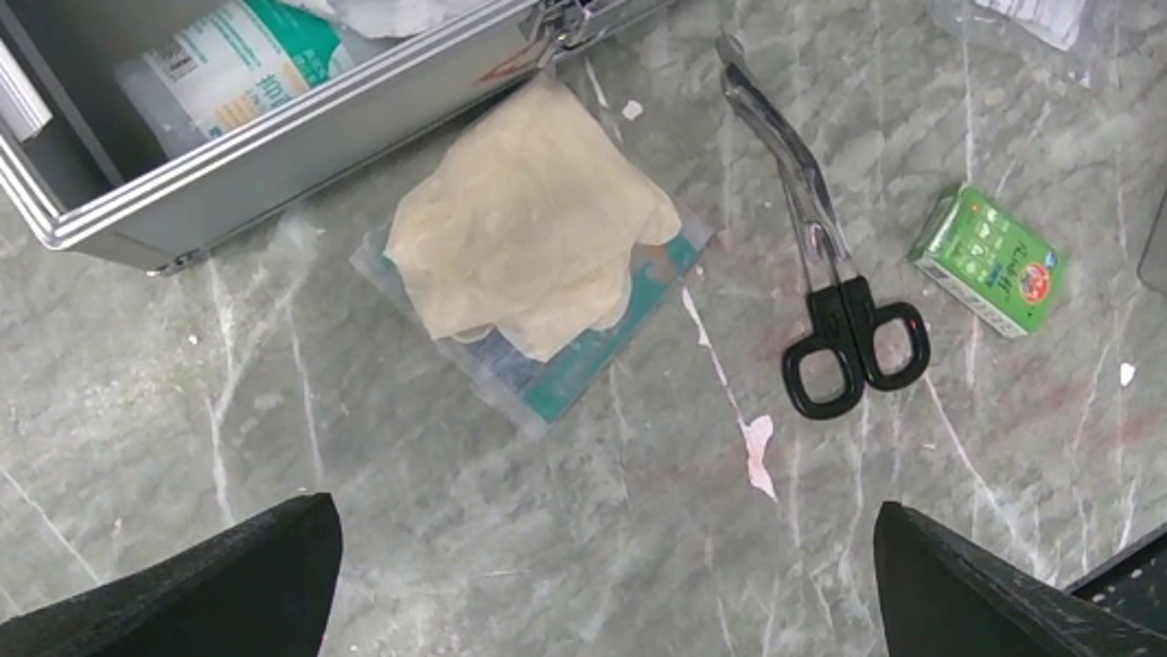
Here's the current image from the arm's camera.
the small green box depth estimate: 357 millimeters
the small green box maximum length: 60 millimeters
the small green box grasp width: 38 millimeters
